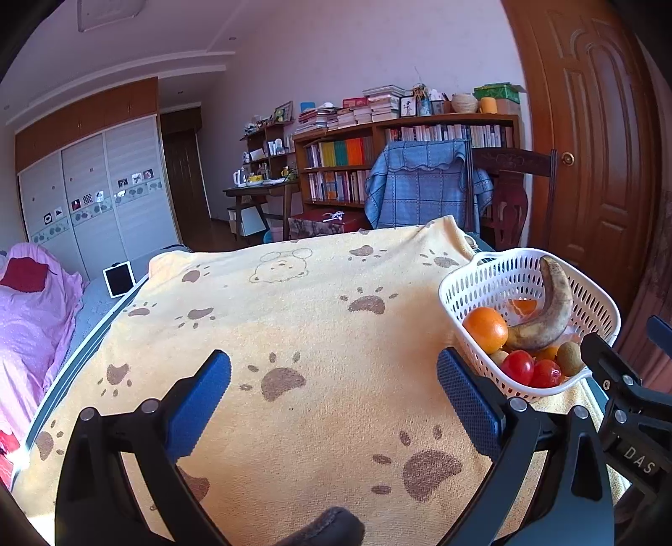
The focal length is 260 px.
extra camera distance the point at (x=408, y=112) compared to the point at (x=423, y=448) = 100.7 cm
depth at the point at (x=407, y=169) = 114.0 cm
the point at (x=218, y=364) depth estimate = 9.8 cm
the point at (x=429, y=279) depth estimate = 35.7 cm
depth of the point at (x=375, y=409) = 20.0 cm
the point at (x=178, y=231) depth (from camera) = 316.6 cm
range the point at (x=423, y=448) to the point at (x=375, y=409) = 5.6 cm
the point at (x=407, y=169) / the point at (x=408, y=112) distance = 39.0 cm
